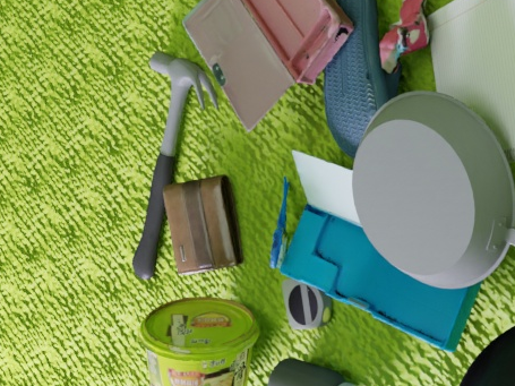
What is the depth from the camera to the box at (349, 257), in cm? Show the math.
Edges: (273, 233), (475, 300)
Physical span across the view ≈ 23.6 cm
Span in pixels = √((475 - 273)² + (300 - 233)²) = 213 px
Focal length ≈ 1040 px
Depth = focal length · physical span / span in pixels = 1040 · 23.6 / 213 = 115.2 cm
